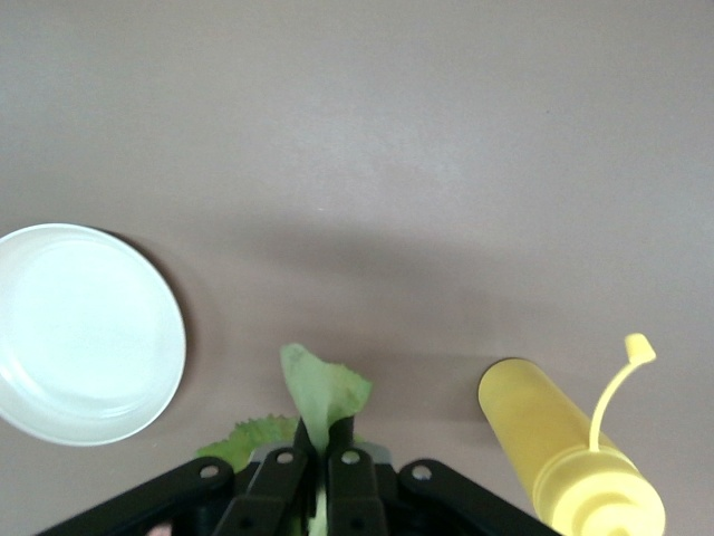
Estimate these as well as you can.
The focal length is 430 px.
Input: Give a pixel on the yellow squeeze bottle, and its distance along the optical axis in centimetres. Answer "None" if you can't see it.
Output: (568,459), 25 cm
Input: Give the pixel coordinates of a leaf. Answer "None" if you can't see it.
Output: (321,390)
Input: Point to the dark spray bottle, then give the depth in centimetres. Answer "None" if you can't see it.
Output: None
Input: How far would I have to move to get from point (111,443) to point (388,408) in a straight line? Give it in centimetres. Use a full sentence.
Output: The distance separating point (111,443) and point (388,408) is roughly 27 cm.
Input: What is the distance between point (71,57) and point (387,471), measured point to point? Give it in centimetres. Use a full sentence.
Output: The distance of point (71,57) from point (387,471) is about 41 cm.
